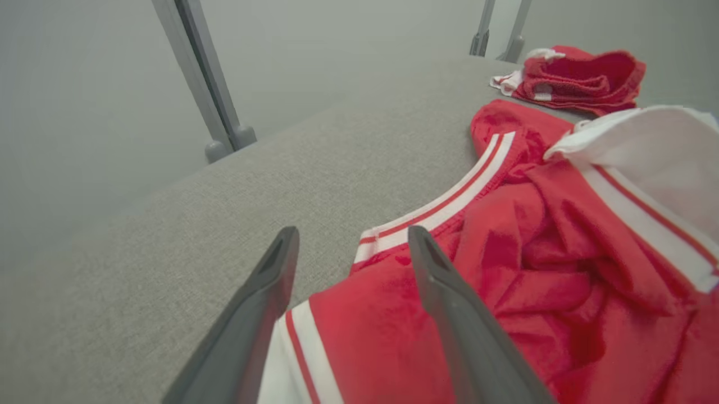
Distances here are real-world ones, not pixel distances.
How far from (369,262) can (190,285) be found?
0.391 ft

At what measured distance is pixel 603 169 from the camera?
15.4cm

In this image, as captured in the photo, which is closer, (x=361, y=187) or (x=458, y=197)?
(x=458, y=197)

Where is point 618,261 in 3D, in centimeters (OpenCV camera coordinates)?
(12.1, 2.1, 12.4)

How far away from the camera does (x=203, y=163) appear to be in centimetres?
55.2

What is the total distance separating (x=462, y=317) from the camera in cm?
6.6

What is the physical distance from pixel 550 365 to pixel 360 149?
0.731ft

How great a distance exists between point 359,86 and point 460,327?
30.99 inches

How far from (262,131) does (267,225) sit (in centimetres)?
47.9

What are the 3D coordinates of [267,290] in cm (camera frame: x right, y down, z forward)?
(-2.5, 2.1, 7.6)

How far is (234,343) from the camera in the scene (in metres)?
0.062

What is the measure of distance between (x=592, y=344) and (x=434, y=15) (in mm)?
960

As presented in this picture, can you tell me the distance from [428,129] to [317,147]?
0.121m

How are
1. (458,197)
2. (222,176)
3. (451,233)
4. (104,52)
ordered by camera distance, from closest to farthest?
(451,233) → (458,197) → (222,176) → (104,52)

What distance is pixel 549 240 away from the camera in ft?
0.469

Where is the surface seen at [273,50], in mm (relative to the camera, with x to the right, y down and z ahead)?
(-170, -329, 539)

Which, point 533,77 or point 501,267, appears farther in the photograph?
point 533,77

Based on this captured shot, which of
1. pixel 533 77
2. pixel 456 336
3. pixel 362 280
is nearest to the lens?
pixel 456 336

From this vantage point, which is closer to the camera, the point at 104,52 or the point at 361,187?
the point at 361,187

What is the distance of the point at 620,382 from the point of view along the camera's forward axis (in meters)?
0.111

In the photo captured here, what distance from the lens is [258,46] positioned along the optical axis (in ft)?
1.697

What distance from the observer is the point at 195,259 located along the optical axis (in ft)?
0.634

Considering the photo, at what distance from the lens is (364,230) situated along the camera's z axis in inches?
7.91
